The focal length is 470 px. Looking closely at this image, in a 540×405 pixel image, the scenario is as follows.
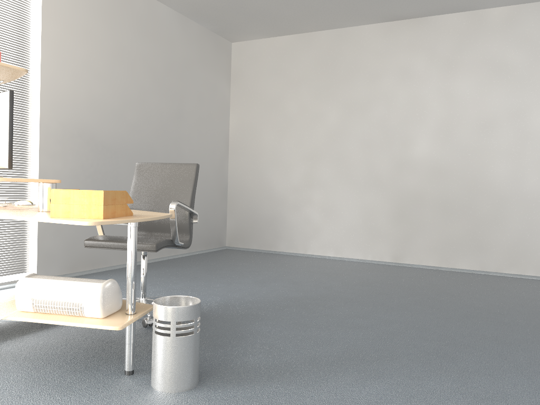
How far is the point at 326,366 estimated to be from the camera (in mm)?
2330

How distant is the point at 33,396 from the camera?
1903 mm

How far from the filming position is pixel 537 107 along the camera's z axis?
5.05 m

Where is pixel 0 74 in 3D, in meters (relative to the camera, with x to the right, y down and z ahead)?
(-1.47, -0.70, 2.55)

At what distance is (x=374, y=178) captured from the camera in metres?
5.86

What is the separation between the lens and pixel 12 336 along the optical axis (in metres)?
2.65

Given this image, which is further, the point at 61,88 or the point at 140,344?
the point at 61,88

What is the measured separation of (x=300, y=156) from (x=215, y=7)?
6.99 feet

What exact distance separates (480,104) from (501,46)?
66 cm

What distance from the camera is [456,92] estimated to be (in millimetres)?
5421

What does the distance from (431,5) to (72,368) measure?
5.05m

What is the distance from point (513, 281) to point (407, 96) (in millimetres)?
2414

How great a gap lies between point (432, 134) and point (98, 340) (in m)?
4.40

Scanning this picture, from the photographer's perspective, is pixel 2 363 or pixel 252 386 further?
pixel 2 363

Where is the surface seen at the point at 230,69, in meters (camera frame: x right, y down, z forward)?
(-0.58, -1.92, 6.76)

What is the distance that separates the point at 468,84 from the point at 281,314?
145 inches

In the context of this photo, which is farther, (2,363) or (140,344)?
(140,344)

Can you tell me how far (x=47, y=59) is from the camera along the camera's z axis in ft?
13.4

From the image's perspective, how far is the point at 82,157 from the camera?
448cm

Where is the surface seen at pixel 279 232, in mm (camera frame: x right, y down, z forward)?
(128, 419, 6465)

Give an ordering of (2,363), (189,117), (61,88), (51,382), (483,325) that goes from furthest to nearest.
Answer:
(189,117), (61,88), (483,325), (2,363), (51,382)

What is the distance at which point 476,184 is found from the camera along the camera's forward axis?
5.33 m

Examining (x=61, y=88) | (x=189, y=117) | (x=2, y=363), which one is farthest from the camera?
(x=189, y=117)
